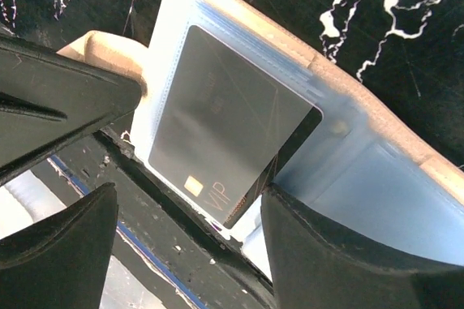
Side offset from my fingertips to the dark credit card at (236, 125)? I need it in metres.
0.018 m to the right.
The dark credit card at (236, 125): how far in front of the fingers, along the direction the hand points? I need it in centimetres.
0.9 cm.
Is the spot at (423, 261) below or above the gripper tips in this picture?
Below.
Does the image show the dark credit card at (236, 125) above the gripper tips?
Yes.
